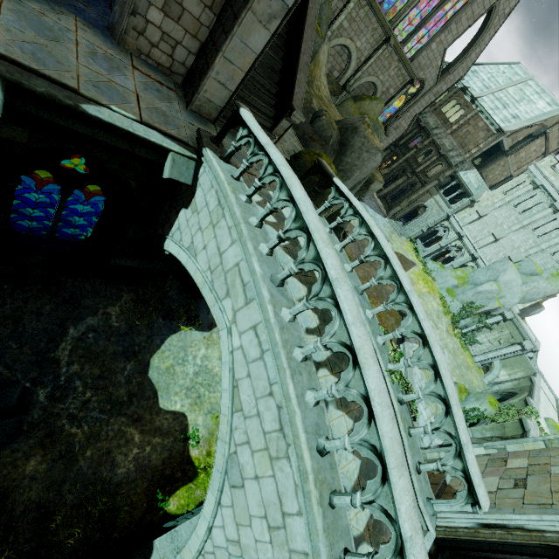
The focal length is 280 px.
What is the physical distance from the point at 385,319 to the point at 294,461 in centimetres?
2168

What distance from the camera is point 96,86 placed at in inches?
212

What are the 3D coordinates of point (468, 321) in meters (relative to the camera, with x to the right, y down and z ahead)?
(22.45, 5.03, 33.19)

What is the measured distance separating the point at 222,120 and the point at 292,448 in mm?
8087

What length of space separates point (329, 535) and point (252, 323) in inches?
123

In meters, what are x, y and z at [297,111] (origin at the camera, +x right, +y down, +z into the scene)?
(0.54, -5.10, 8.48)

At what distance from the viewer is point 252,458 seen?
4.75 m

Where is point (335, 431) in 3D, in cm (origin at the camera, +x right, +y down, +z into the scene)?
(98, 266, 488)

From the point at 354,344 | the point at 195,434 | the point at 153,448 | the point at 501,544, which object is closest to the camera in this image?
the point at 354,344

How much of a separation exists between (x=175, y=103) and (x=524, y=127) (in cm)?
4095

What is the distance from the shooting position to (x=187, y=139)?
259 inches

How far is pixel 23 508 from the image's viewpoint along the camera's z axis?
638 centimetres

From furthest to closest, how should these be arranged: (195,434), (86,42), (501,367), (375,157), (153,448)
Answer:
(501,367) > (375,157) > (195,434) > (153,448) > (86,42)

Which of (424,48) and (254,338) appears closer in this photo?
(254,338)

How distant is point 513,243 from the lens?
32.3 m

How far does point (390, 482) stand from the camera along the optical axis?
326cm

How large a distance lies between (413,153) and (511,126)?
395 inches

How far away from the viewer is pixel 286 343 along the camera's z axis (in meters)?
4.46

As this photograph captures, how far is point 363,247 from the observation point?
29.9 metres

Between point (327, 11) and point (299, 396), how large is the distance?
53.4 feet

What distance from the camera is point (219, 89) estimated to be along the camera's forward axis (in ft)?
23.2

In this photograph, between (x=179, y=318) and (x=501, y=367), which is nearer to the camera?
(x=179, y=318)
